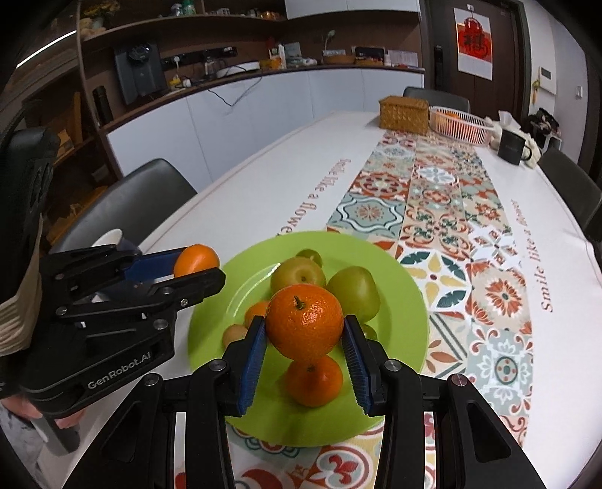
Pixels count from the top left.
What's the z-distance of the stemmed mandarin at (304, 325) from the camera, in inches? 3.9 inches
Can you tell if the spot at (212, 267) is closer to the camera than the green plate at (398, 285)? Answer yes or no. Yes
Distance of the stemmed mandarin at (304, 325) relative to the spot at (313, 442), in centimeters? 9.9 centimeters
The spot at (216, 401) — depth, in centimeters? 6.0 centimeters
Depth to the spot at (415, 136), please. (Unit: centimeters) 57.2 centimeters
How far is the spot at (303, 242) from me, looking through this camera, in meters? 0.263 meters
